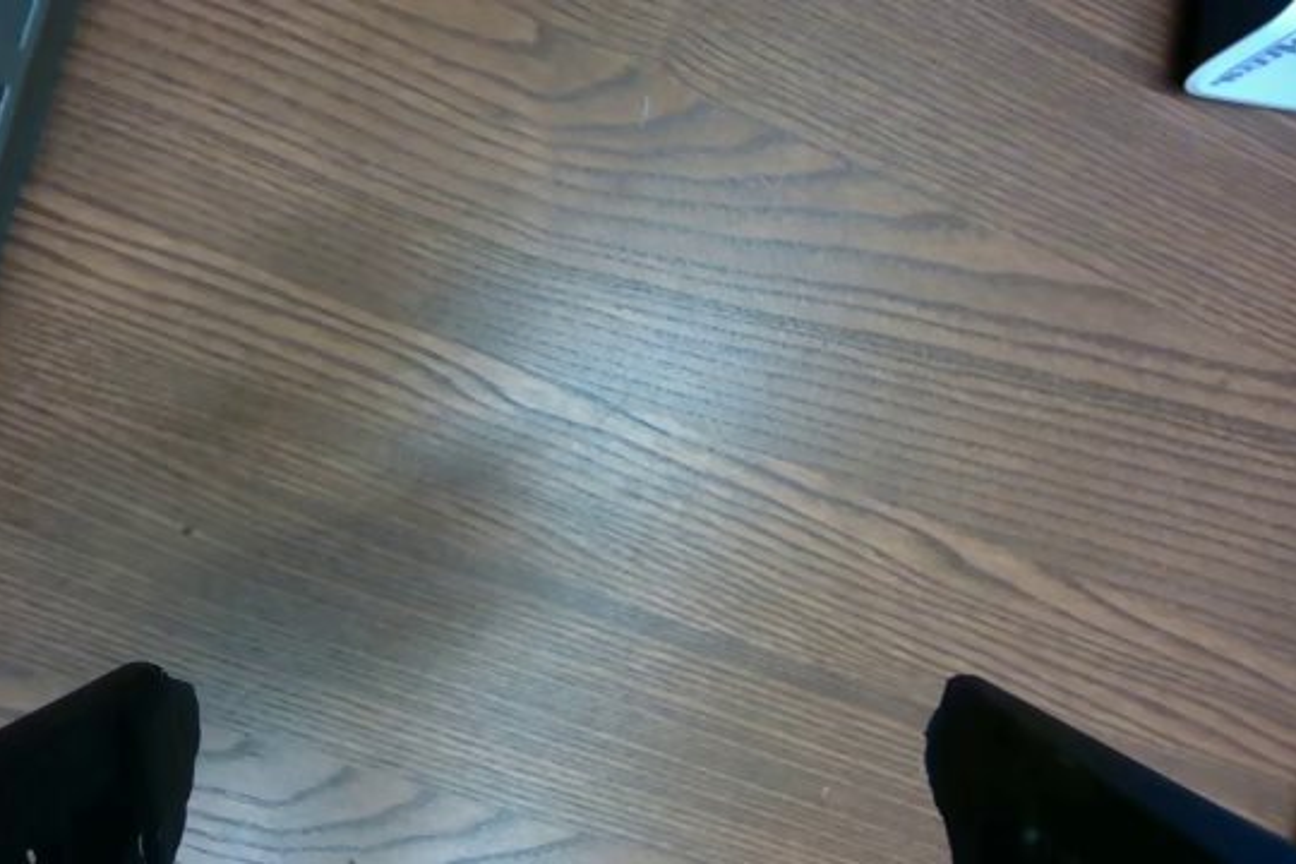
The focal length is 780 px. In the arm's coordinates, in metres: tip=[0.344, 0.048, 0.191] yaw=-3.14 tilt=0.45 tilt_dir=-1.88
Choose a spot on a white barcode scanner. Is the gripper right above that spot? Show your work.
White barcode scanner: at (1254, 37)
Spot straight below the gripper: (475, 509)
Gap right in the image ≈ 0.282 m
Gap up in the image ≈ 0.177 m
Image right, in the arm's axes = (cos(yaw), sin(yaw)) = (cos(-3.14), sin(-3.14)) = (-1.000, -0.002)
Image up, in the arm's axes = (-sin(yaw), cos(yaw)) = (0.002, -1.000)
Move = gap right * image right + gap up * image up = 0.282 * (-1.000, -0.002) + 0.177 * (0.002, -1.000) = (-0.282, -0.178) m
Goal = tip + move = (0.344, 0.048) + (-0.282, -0.178) = (0.062, -0.130) m
Length of the move = sqrt((-0.282)^2 + (-0.178)^2) = 0.333 m
Lined up (within 0.02 m)? 0.333 >= 0.02, so no
